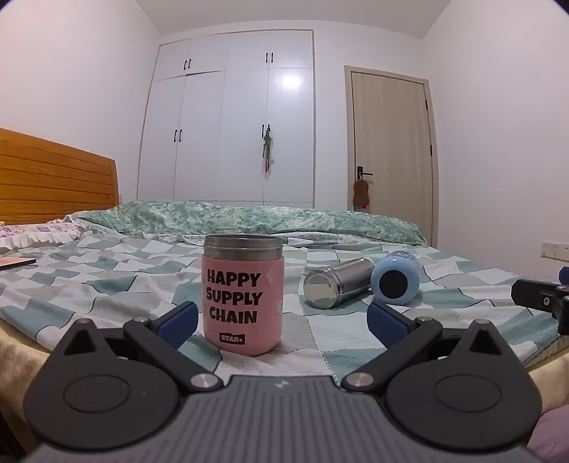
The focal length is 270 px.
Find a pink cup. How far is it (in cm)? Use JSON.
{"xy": [242, 267], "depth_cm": 22.6}
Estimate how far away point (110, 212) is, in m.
1.24
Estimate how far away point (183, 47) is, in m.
2.25
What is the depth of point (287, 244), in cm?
105.4
